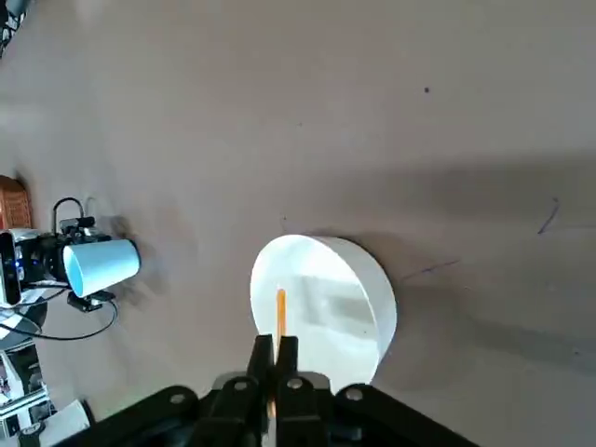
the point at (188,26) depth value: 35.7cm
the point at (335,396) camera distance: 10.9cm
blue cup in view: yes
